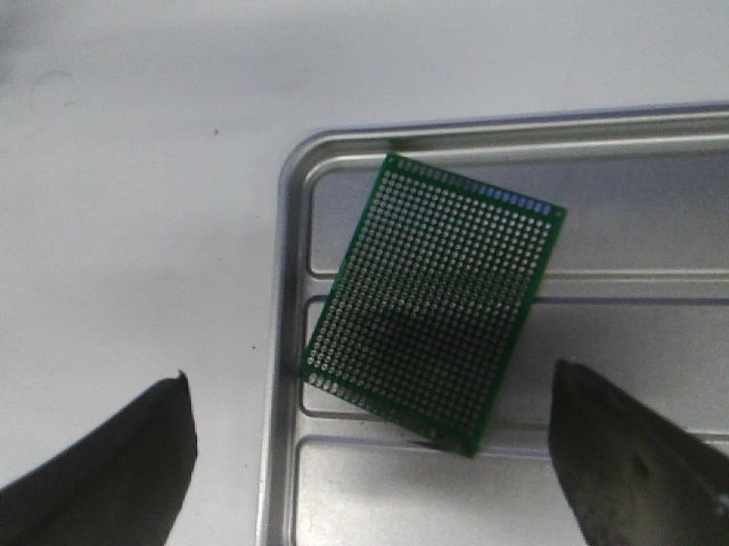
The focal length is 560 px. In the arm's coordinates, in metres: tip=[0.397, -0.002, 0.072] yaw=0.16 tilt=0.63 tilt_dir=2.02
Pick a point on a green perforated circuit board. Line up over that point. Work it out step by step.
Green perforated circuit board: pixel (433, 303)
Spot straight below the gripper: (413, 407)
Error right in the picture ≈ 0.008 m
Error up in the picture ≈ 0.031 m
Picture right, in the arm's axes = (cos(yaw), sin(yaw)) = (cos(0.16), sin(0.16)) = (0.987, 0.159)
Picture up, in the arm's axes = (-sin(yaw), cos(yaw)) = (-0.159, 0.987)
Move = error right · picture right + error up · picture up = 0.008 · (0.987, 0.159) + 0.031 · (-0.159, 0.987) = (0.003, 0.032) m
Goal = tip + move = (0.397, -0.002) + (0.003, 0.032) = (0.400, 0.030) m
Distance to move = √(0.003² + 0.032²) = 0.032 m
Lined up already (within 0.02 m)? 0.032 ≥ 0.02, so no
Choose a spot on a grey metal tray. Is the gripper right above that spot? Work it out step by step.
Grey metal tray: pixel (283, 377)
Spot straight below the gripper: (413, 407)
Error right in the picture ≈ -0.042 m
Error up in the picture ≈ 0.010 m
Picture right, in the arm's axes = (cos(yaw), sin(yaw)) = (cos(0.16), sin(0.16)) = (0.987, 0.159)
Picture up, in the arm's axes = (-sin(yaw), cos(yaw)) = (-0.159, 0.987)
Move = error right · picture right + error up · picture up = -0.042 · (0.987, 0.159) + 0.010 · (-0.159, 0.987) = (-0.043, 0.003) m
Goal = tip + move = (0.397, -0.002) + (-0.043, 0.003) = (0.354, 0.001) m
Distance to move = √((-0.043)² + 0.003²) = 0.043 m
Lined up (within 0.02 m)? 0.043 ≥ 0.02, so no
